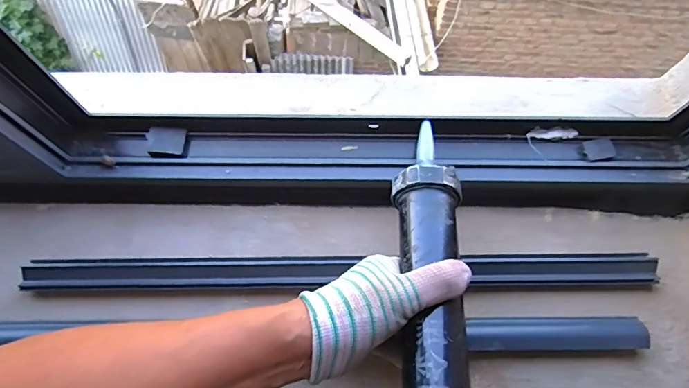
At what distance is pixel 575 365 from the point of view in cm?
43.4

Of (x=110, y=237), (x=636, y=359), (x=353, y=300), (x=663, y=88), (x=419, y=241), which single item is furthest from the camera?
(x=663, y=88)

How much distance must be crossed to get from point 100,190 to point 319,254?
0.263 meters

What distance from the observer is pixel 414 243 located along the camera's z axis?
373mm

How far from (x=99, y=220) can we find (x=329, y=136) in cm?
27.6

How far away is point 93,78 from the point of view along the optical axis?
565 mm

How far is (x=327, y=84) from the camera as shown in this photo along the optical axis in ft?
1.831

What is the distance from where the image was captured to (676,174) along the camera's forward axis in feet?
1.540

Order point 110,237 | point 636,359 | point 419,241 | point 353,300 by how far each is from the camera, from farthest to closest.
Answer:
point 110,237 → point 636,359 → point 419,241 → point 353,300

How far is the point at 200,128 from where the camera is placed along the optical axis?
0.478 meters

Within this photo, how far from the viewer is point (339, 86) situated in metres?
0.557

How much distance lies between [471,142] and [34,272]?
47.8 centimetres

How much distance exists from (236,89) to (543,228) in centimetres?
40.7

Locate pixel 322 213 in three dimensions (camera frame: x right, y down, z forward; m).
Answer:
(-0.025, 0.021, 0.491)

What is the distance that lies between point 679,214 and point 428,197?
328 millimetres

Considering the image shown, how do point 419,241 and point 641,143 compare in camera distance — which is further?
point 641,143

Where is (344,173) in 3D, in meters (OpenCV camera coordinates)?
(0.000, -0.022, 0.476)

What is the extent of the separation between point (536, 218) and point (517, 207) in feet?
0.076

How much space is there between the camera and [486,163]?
47.5 centimetres

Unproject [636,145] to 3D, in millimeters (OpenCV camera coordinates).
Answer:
(321, -53, 481)

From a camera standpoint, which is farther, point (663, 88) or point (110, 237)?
point (663, 88)

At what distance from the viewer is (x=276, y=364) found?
312 millimetres
